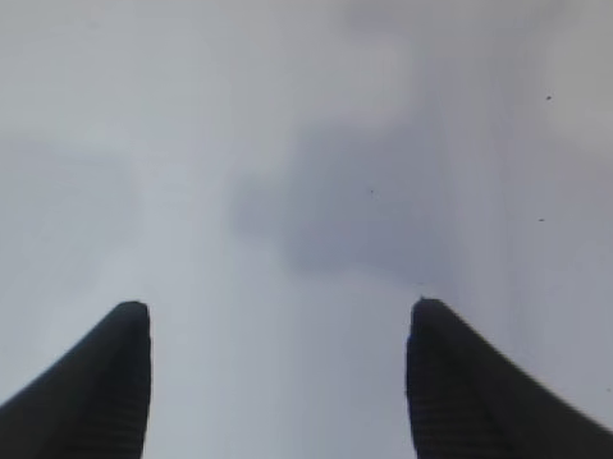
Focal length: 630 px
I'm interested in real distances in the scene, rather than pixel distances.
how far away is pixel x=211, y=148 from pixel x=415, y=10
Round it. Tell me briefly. ~4 in
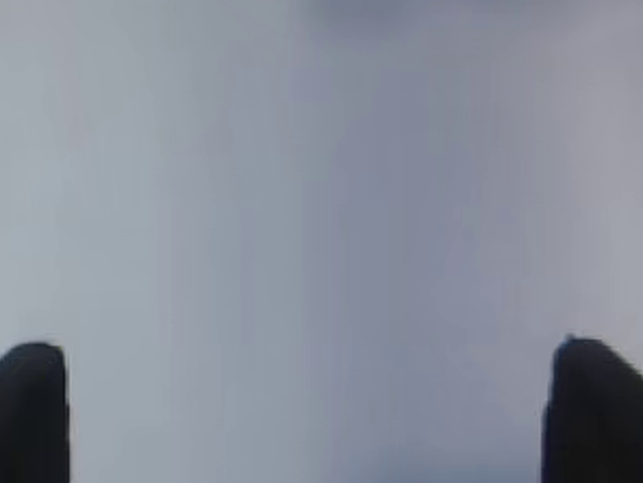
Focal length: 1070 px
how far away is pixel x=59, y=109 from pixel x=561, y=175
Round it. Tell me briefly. ~5 in
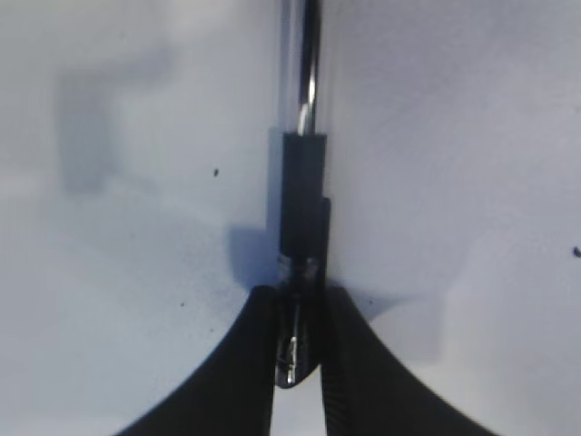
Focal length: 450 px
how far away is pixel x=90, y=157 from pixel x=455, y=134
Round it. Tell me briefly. ~3 in
